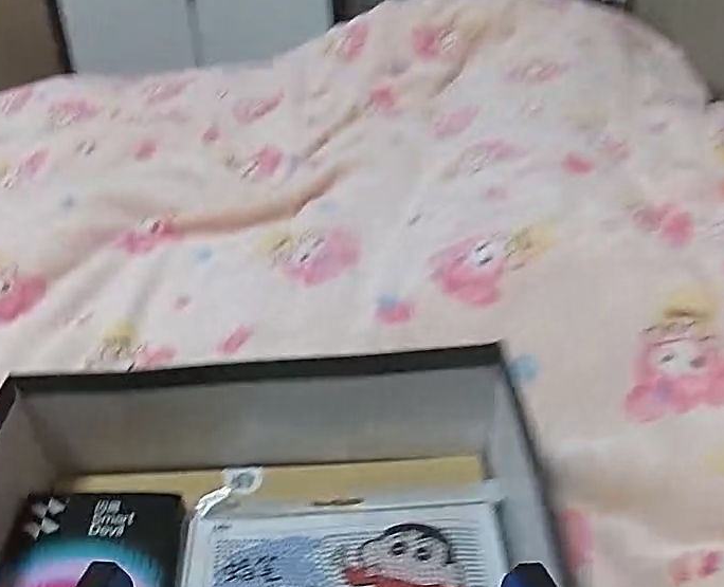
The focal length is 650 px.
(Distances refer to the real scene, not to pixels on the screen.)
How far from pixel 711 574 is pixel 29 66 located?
207.4 centimetres

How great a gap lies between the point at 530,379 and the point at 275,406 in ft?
0.55

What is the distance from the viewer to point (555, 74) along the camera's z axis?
2.642ft

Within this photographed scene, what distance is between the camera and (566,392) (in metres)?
0.40

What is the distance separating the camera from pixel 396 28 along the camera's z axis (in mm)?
947

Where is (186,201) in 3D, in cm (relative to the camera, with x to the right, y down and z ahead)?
(-18.8, -10.3, 69.2)

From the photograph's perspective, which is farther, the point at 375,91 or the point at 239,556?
the point at 375,91

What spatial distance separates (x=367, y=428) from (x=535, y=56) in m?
0.68

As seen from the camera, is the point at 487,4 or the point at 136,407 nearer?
the point at 136,407

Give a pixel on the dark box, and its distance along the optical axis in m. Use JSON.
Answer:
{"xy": [255, 373], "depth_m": 0.359}

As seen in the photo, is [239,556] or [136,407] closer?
[239,556]

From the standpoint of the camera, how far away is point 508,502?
34.1cm

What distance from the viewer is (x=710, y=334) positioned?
0.38 metres

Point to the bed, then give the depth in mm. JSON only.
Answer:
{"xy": [693, 417], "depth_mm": 344}

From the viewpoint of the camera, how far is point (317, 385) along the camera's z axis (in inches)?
14.27

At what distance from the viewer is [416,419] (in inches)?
14.97

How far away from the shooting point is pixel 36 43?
171.3cm

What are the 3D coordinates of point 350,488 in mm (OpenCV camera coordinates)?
(-6, 115, 377)

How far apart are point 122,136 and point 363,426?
64.6 cm
